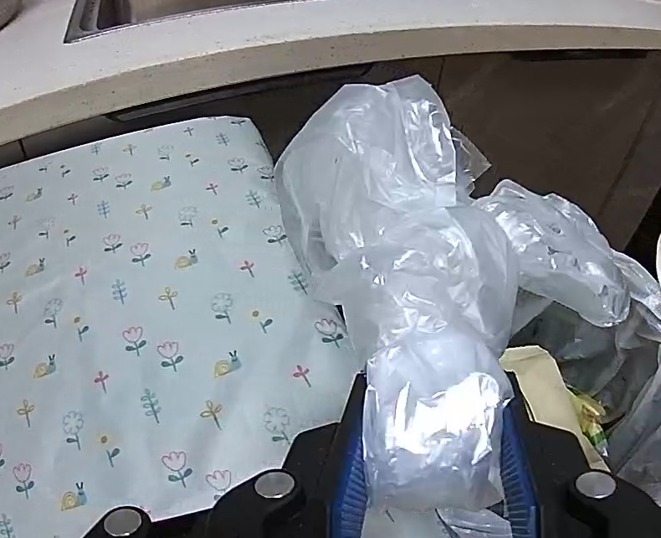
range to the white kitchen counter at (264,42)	19.1 in
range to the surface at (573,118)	30.0 in
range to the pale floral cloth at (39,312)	13.8 in
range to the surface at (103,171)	17.9 in
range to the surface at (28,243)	15.5 in
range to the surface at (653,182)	34.5 in
